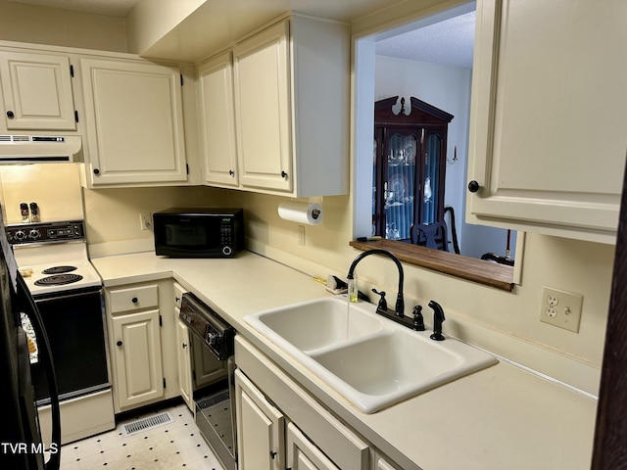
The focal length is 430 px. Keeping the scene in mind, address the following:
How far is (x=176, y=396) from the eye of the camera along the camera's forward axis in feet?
8.57

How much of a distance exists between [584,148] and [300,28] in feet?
4.13

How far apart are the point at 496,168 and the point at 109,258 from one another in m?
2.50

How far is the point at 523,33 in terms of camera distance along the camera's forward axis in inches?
36.8

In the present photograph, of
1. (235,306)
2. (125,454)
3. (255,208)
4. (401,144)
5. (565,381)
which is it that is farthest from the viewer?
(401,144)

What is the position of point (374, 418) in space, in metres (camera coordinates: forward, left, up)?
(1.07, -0.15, -0.46)

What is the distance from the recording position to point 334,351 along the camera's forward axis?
1.44 meters

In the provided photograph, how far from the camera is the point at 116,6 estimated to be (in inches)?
96.6

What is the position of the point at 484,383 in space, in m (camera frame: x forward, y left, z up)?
(1.24, -0.49, -0.43)

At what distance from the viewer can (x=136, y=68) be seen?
2.47 m

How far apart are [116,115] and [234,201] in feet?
3.32

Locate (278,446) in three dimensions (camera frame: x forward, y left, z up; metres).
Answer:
(1.47, 0.12, -0.72)

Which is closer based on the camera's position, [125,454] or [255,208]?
[125,454]

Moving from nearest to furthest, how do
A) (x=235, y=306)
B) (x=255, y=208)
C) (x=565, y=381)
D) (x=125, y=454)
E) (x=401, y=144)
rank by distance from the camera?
(x=565, y=381)
(x=235, y=306)
(x=125, y=454)
(x=255, y=208)
(x=401, y=144)

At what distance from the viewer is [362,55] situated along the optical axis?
1903 mm

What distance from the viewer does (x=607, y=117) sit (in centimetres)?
81

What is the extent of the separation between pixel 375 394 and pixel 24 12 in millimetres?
2733

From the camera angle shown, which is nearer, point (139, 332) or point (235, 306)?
point (235, 306)

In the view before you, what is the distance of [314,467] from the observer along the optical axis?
128 centimetres

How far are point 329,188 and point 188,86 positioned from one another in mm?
1290

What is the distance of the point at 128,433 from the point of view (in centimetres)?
240

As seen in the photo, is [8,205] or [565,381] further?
[8,205]

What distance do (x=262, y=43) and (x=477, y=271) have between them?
133cm
